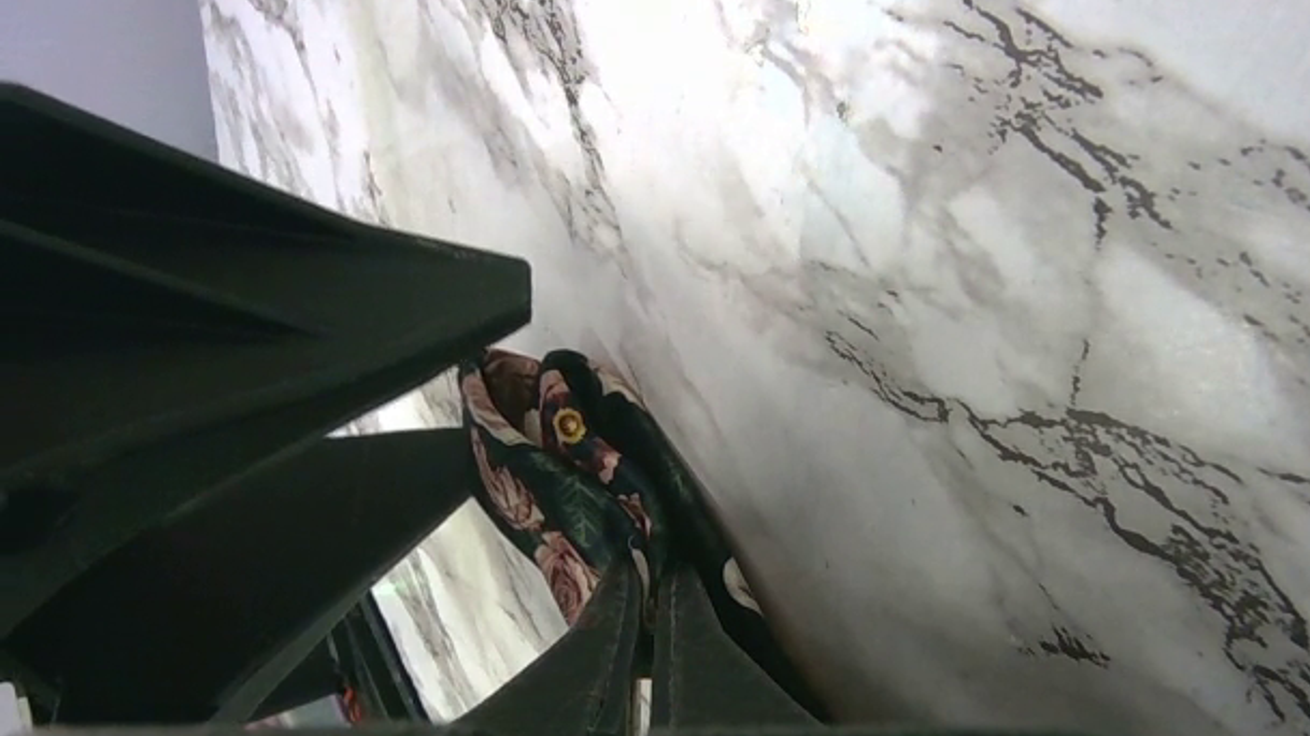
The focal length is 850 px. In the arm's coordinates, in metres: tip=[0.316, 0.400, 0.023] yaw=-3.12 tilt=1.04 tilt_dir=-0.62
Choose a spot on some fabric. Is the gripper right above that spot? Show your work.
Fabric: at (590, 485)
Spot straight below the gripper: (697, 566)
Offset right in the picture ≈ -0.009 m
Offset up in the picture ≈ 0.017 m
Picture right, in the arm's axes = (cos(yaw), sin(yaw)) = (cos(-3.12), sin(-3.12)) = (-1.000, -0.022)
Picture up, in the arm's axes = (-sin(yaw), cos(yaw)) = (0.022, -1.000)
Move = offset right * picture right + offset up * picture up = -0.009 * (-1.000, -0.022) + 0.017 * (0.022, -1.000) = (0.009, -0.017) m
New position = tip + move = (0.316, 0.400) + (0.009, -0.017) = (0.325, 0.383) m
Distance to move = sqrt(0.009^2 + (-0.017)^2) = 0.019 m
Lined up (within 0.02 m)? 0.019 < 0.02, so yes
